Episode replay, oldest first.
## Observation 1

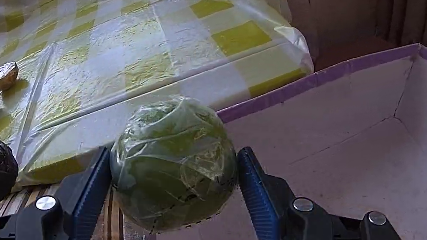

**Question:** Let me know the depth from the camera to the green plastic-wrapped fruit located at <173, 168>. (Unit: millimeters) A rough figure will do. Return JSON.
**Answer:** {"answer_mm": 94}

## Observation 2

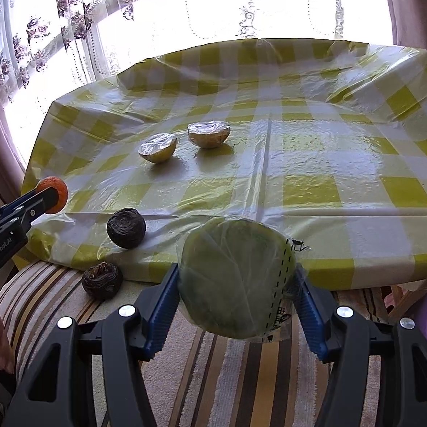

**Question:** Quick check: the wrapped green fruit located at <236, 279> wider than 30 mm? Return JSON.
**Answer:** {"answer": true}

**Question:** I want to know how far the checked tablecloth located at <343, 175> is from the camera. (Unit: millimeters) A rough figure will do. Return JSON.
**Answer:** {"answer_mm": 226}

